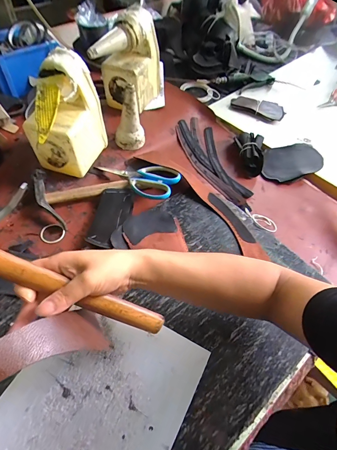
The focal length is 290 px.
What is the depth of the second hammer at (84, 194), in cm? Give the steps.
Edge pixels: (32, 175), (128, 187)
Physical size across the view ≈ 20.1 cm
Apparent size = sqrt((128 - 32)^2 + (187 - 175)^2) = 97 px
Depth = focal length * physical size / apparent size = 290 * 20.1 / 97 = 60.1 cm
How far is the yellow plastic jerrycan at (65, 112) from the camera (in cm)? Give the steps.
Edge pixels: (43, 60), (85, 175)
Physical size across the view ≈ 24.1 cm
Apparent size = sqrt((85 - 43)^2 + (175 - 60)^2) = 122 px
Depth = focal length * physical size / apparent size = 290 * 24.1 / 122 = 57.3 cm
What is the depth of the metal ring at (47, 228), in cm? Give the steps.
Edge pixels: (39, 233), (65, 233)
Physical size across the view ≈ 4.9 cm
Apparent size = 65 - 39 = 26 px
Depth = focal length * physical size / apparent size = 290 * 4.9 / 26 = 54.7 cm
